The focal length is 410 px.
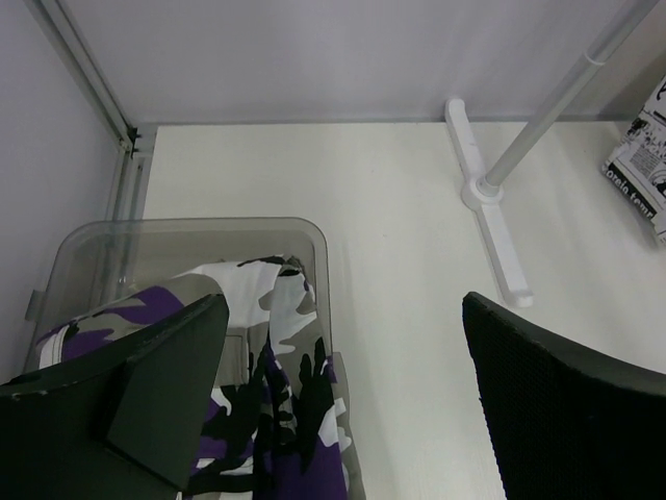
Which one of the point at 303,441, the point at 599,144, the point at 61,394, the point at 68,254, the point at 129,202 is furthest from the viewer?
the point at 599,144

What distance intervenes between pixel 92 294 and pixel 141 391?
0.463 meters

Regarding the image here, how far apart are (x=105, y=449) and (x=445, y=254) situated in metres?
0.544

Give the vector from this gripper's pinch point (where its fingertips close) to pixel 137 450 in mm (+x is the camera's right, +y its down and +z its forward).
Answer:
(-44, 24, -62)

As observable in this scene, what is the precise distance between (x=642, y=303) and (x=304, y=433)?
50.5cm

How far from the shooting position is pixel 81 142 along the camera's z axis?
0.561 meters

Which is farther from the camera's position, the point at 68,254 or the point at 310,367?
the point at 68,254

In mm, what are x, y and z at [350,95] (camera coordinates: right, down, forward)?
(19, -253, 662)

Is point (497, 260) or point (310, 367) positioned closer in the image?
point (310, 367)

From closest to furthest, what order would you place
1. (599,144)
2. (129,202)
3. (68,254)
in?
(68,254)
(129,202)
(599,144)

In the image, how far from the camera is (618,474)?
0.216ft

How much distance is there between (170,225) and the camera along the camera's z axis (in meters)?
0.481

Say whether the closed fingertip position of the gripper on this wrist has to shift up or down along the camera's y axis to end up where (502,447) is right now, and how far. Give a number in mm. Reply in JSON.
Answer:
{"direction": "down", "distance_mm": 36}

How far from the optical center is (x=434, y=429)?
0.475 metres

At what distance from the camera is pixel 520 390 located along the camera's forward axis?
10.0 centimetres

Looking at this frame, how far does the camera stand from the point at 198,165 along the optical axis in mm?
633

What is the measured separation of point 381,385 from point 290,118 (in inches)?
18.07

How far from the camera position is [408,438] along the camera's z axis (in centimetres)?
46.9

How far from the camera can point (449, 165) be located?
0.659 m

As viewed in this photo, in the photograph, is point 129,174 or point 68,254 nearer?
point 68,254

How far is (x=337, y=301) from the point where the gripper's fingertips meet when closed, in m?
0.396

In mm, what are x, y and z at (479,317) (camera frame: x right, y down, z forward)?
(46, 22, 131)

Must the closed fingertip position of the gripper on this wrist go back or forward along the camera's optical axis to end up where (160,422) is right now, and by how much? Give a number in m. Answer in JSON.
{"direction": "back", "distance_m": 0.051}

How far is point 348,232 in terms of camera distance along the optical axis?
591 millimetres

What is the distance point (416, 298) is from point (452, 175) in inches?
8.77

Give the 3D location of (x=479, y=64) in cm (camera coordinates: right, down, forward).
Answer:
(22.0, -29.2, 63.1)

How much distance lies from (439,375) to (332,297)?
168 mm
